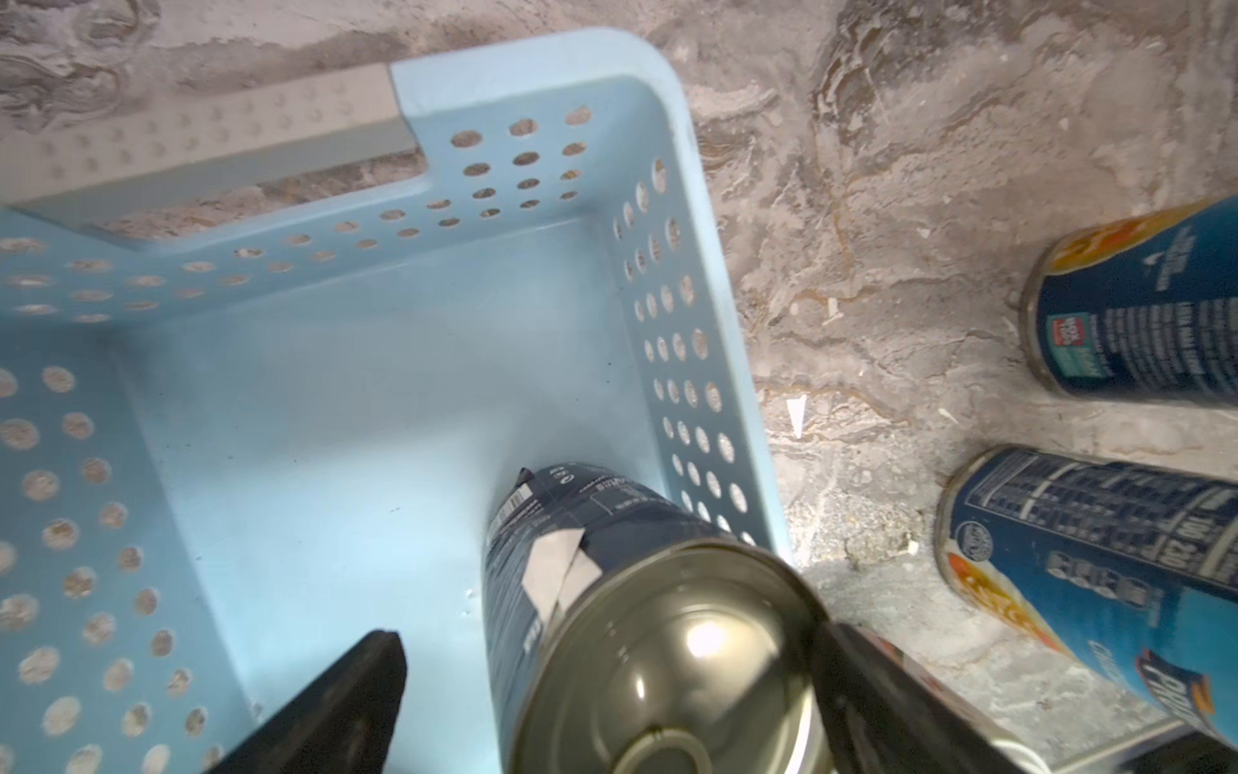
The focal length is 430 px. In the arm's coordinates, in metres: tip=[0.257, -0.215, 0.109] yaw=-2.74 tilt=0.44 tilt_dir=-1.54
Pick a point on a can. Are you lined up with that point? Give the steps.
Can: pixel (697, 643)
Spot straight below the gripper: (608, 641)
Gap right in the picture ≈ 0.015 m
Gap up in the picture ≈ 0.005 m
Picture right, in the arm's axes = (cos(yaw), sin(yaw)) = (cos(-2.74), sin(-2.74)) = (-0.920, -0.391)
Picture up, in the arm's axes = (-sin(yaw), cos(yaw)) = (0.391, -0.920)
Move = gap right × picture right + gap up × picture up = 0.015 × (-0.920, -0.391) + 0.005 × (0.391, -0.920) = (-0.012, -0.010) m
Target = tip + move = (0.257, -0.215) + (-0.012, -0.010) = (0.245, -0.225) m
Length of the move = √((-0.012)² + (-0.010)²) = 0.016 m
Lined up (within 0.02 m)? 0.016 < 0.02, so yes
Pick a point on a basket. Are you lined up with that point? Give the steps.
Basket: pixel (669, 281)
Spot straight below the gripper: (608, 641)
Gap right in the picture ≈ 0.025 m
Gap up in the picture ≈ 0.080 m
Picture right, in the arm's axes = (cos(yaw), sin(yaw)) = (cos(-2.74), sin(-2.74)) = (-0.920, -0.391)
Picture up, in the arm's axes = (-sin(yaw), cos(yaw)) = (0.391, -0.920)
Move = gap right × picture right + gap up × picture up = 0.025 × (-0.920, -0.391) + 0.080 × (0.391, -0.920) = (0.008, -0.083) m
Target = tip + move = (0.257, -0.215) + (0.008, -0.083) = (0.265, -0.298) m
Length of the move = √(0.008² + (-0.083)²) = 0.083 m
Lined up (within 0.02 m)? 0.083 ≥ 0.02, so no
